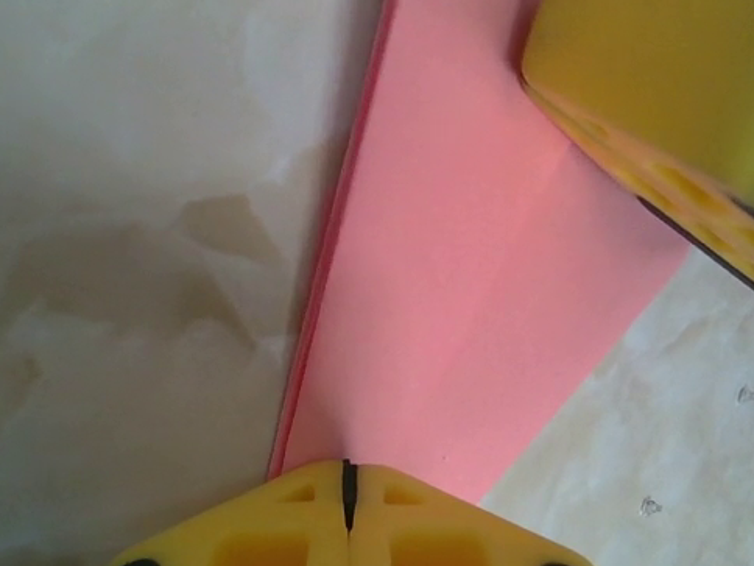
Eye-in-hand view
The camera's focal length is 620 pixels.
- Sideways, where's the pink paper near (485, 264) compared to the fingertips? Use centimeters.
- right 2.2 centimetres
- The pink paper near (485, 264): still ahead of the fingertips after they advance 1 centimetre in the direction they face? True or false?
- true
- How much should the hand move up or down, in its own frame, to line up with the pink paper near (485, 264)? Use centimeters.
- up 2.8 centimetres
